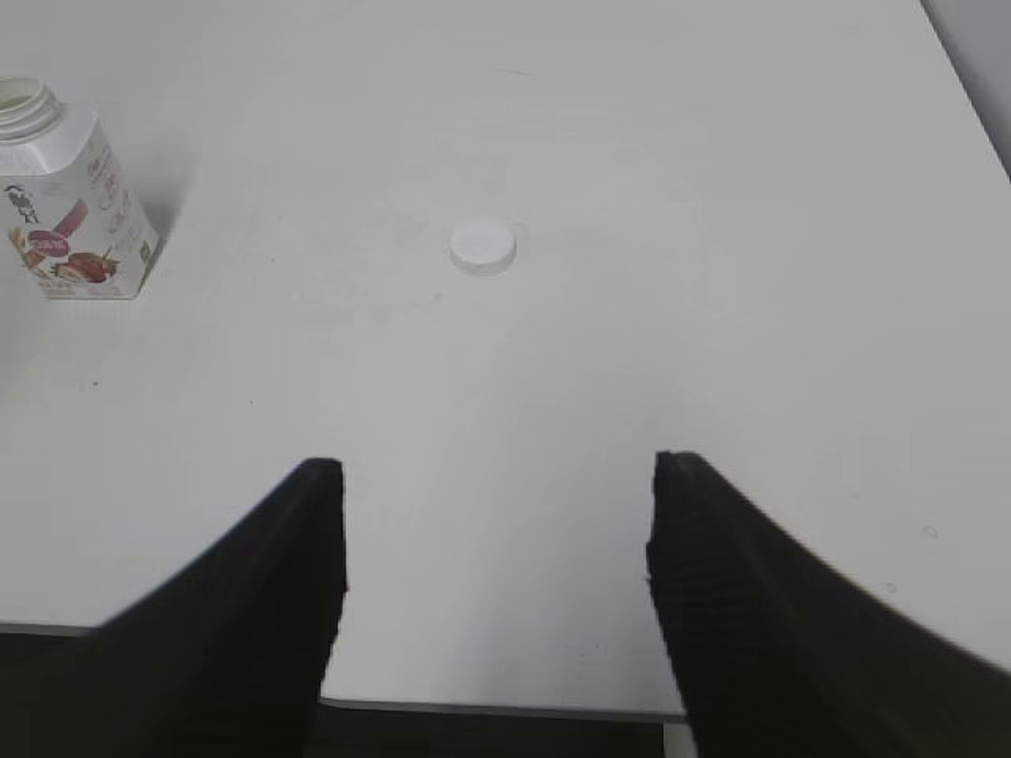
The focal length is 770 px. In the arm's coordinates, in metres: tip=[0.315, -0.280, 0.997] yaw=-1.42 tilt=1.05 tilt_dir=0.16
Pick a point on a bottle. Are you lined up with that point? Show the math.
Bottle: at (79, 229)
Going straight down, the gripper lands at: (503, 756)
Gap right in the picture ≈ -0.218 m
Gap up in the picture ≈ 0.242 m
Picture right, in the arm's axes = (cos(yaw), sin(yaw)) = (cos(-1.42), sin(-1.42)) = (0.150, -0.989)
Picture up, in the arm's axes = (-sin(yaw), cos(yaw)) = (0.989, 0.150)
Move = gap right * picture right + gap up * picture up = -0.218 * (0.150, -0.989) + 0.242 * (0.989, 0.150) = (0.207, 0.252) m
New position = tip + move = (0.315, -0.280) + (0.207, 0.252) = (0.522, -0.028) m
Length of the move = sqrt(0.207^2 + 0.252^2) = 0.326 m
Lined up (within 0.02 m)? 0.326 >= 0.02, so no
